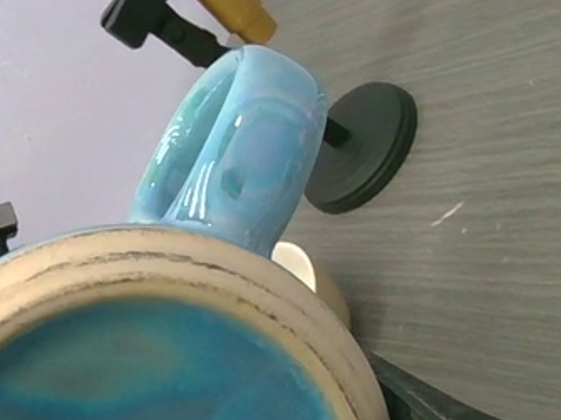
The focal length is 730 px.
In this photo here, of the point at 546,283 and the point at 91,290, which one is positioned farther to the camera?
the point at 546,283

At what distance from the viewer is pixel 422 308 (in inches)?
18.82

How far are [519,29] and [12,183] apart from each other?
0.54 metres

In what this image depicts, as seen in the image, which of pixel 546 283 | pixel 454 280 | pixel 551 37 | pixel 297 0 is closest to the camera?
pixel 546 283

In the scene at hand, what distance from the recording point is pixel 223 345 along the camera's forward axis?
0.326 feet

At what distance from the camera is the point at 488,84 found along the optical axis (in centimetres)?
53.0

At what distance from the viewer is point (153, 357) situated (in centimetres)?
9.8

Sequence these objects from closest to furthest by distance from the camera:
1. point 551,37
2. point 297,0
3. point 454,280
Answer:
1. point 454,280
2. point 551,37
3. point 297,0

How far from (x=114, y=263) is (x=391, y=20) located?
0.59 m

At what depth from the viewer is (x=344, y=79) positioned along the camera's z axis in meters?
0.67

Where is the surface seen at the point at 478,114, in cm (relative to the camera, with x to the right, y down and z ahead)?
(12.7, -6.2, 52.3)

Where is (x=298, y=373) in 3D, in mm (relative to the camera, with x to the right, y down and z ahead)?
(2, 23, 102)

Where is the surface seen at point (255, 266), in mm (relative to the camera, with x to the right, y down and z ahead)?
(-4, 8, 102)

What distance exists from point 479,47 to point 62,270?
502 mm

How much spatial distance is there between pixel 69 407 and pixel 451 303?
0.39 m

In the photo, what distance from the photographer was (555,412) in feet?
1.25

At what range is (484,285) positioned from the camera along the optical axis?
17.75 inches

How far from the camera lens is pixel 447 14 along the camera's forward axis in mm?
600

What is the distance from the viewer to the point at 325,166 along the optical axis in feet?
1.97

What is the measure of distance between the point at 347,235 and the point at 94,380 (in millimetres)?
476

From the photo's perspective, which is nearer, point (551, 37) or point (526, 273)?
point (526, 273)

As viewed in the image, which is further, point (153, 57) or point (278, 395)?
point (153, 57)
